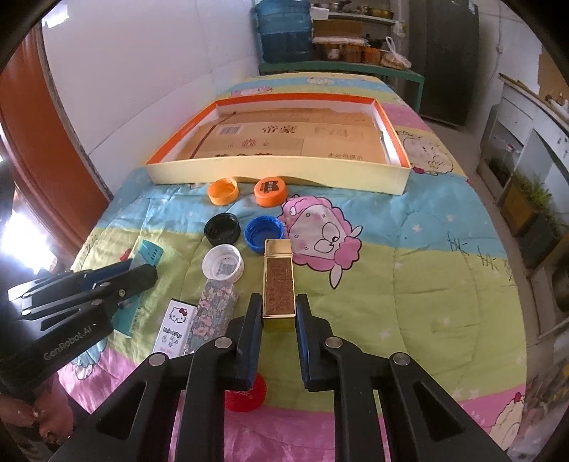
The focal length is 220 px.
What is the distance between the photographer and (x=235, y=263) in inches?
6.24

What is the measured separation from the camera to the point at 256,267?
163 mm

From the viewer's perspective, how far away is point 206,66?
1.419ft

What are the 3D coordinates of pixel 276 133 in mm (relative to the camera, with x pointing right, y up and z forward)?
(-6, 151, 276)

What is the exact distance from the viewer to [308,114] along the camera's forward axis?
31.8 centimetres

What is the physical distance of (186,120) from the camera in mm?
417

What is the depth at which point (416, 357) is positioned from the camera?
10.9 cm

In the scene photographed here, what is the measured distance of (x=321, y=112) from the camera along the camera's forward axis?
321 mm

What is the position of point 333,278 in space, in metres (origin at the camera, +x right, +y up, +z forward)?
(0.037, -0.025, 0.151)

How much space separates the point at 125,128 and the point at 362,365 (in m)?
0.416

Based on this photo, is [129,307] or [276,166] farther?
[276,166]

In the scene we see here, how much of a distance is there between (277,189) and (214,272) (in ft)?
0.302

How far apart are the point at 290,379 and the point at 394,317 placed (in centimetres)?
7.9

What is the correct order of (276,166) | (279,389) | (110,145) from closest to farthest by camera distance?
(279,389) → (276,166) → (110,145)

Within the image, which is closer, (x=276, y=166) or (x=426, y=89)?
(x=276, y=166)

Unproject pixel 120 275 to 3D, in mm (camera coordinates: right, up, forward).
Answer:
(-109, -22, 119)

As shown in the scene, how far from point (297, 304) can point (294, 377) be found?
2.01 inches

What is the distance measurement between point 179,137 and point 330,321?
0.317 metres

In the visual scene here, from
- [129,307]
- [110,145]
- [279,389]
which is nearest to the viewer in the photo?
[279,389]

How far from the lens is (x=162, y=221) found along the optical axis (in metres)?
0.205

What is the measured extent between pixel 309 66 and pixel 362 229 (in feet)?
3.337

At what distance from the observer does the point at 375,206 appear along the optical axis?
18.7cm
